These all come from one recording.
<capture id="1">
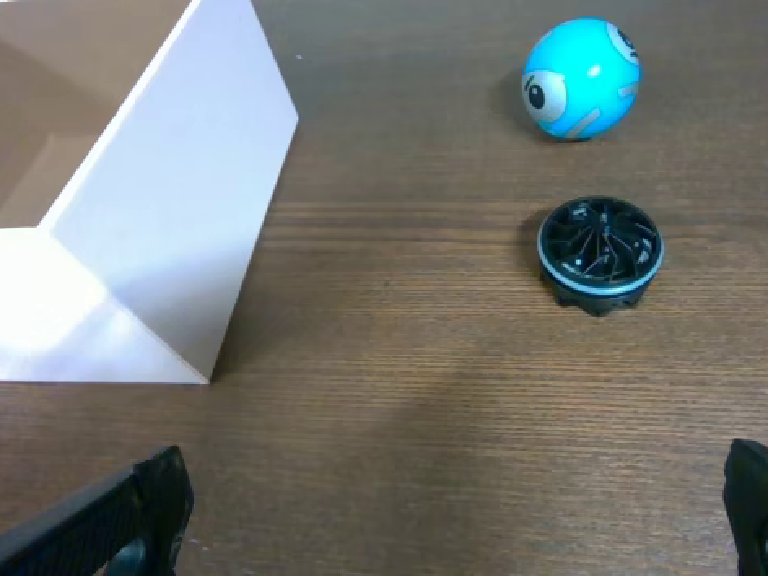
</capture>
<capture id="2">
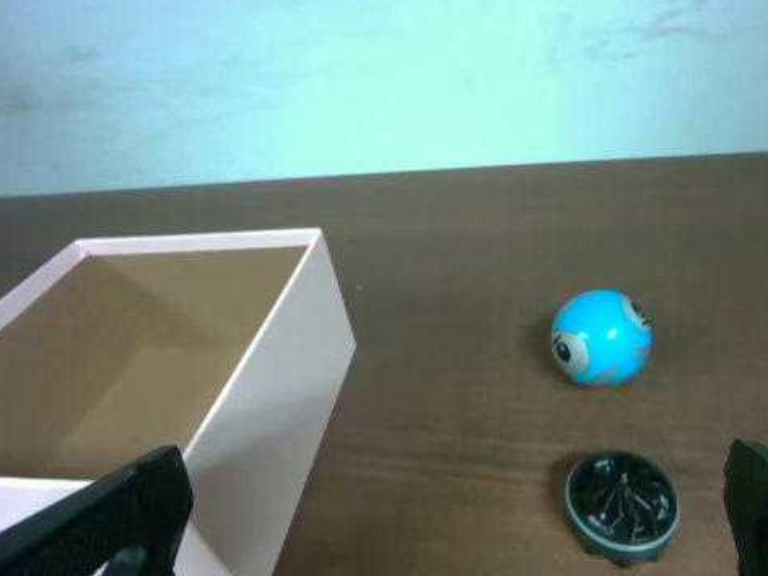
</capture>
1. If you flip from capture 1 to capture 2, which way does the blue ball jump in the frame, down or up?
down
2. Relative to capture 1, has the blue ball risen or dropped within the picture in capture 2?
dropped
